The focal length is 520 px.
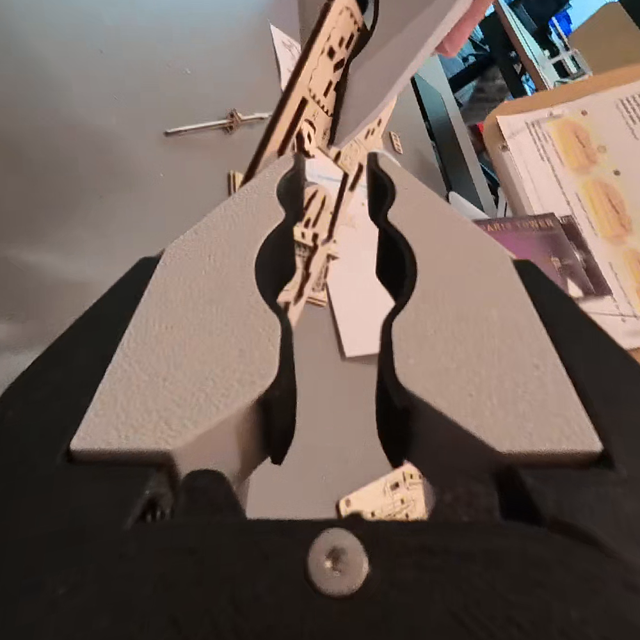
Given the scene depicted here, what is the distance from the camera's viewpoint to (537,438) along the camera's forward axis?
0.225ft

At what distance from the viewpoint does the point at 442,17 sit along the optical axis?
0.137 metres

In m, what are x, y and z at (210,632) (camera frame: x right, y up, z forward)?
(-0.009, -0.026, 0.053)

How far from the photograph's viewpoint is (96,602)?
5.5 centimetres

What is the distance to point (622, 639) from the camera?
0.169ft

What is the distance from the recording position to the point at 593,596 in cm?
5.4

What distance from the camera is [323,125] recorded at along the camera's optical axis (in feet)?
0.510

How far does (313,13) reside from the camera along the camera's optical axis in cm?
14.9

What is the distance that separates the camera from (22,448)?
70 millimetres

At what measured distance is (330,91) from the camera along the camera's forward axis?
5.88 inches
